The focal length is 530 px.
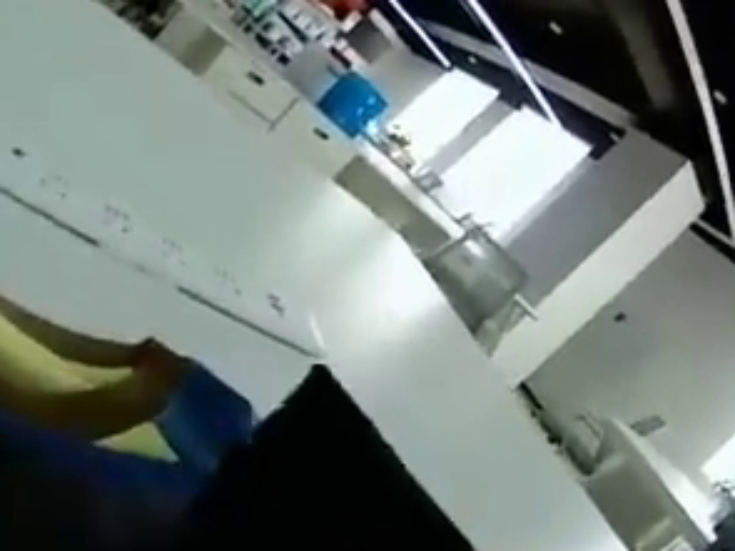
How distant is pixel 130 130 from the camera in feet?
1.278

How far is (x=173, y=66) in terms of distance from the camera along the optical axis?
682 mm

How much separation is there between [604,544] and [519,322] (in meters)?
3.717

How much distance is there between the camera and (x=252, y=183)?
53.6 cm

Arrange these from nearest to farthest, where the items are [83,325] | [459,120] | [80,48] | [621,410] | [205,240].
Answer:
[83,325], [205,240], [80,48], [621,410], [459,120]

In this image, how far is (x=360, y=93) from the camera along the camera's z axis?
7.841ft

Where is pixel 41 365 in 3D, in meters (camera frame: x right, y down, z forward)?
(-0.114, 0.025, 0.153)

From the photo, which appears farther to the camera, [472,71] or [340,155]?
[472,71]

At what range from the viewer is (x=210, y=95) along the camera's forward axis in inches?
28.60

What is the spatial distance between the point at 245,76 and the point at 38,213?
6.589ft

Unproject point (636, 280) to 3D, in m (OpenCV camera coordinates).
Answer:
(2.648, -0.007, 4.733)

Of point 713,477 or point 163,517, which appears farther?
point 713,477

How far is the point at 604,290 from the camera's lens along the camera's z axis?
167.38 inches

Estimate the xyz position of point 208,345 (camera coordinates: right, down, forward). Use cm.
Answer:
(-8.2, 3.3, 25.6)

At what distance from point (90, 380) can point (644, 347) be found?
5034mm

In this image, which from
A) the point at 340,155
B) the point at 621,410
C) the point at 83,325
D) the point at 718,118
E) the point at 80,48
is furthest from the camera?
the point at 621,410

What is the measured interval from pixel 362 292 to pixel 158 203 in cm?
25.0

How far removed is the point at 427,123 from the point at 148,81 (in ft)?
20.636

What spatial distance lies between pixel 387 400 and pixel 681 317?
16.051 ft

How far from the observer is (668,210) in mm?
3970

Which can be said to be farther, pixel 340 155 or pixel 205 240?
pixel 340 155

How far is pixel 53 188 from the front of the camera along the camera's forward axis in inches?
9.63

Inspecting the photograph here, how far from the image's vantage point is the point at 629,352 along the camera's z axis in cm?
445.7
